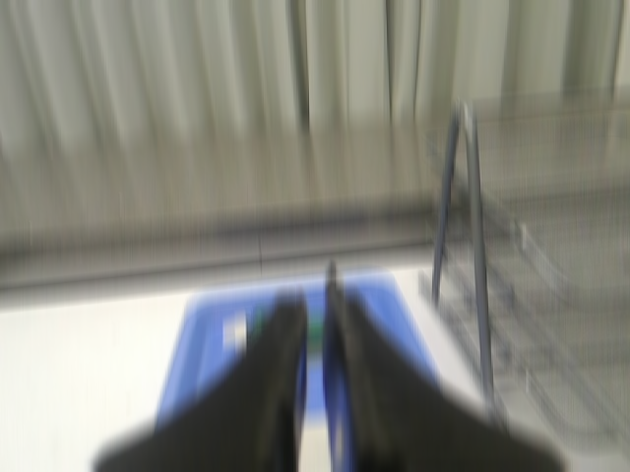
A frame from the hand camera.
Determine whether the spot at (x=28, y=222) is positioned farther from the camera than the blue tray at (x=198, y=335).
yep
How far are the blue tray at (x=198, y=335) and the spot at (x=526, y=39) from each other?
120.9 cm
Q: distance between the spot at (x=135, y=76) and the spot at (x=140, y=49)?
6.7 cm
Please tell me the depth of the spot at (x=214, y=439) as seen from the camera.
6.3 cm
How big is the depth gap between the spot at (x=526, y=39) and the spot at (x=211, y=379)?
80.6 cm
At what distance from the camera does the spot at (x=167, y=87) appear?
125.0 cm
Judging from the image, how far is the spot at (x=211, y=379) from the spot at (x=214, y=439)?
49.2 cm
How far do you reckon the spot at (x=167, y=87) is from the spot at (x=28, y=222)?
60.6 cm
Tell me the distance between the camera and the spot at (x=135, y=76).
124.3 cm
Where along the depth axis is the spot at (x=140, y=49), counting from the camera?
123.1 cm
